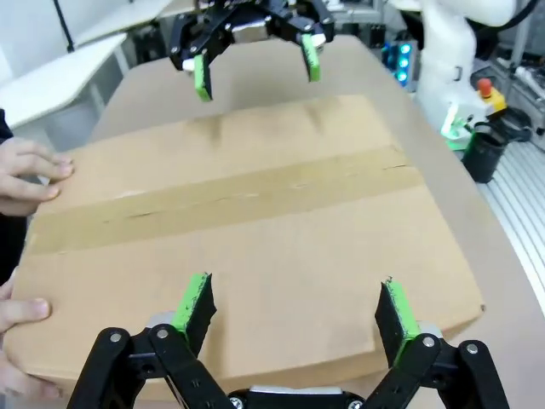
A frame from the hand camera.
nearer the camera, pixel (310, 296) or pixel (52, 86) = Pixel (310, 296).
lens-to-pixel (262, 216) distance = 20.9cm.
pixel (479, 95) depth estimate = 60.7cm.
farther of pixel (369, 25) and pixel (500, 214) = Pixel (369, 25).
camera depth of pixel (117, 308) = 17.4cm.
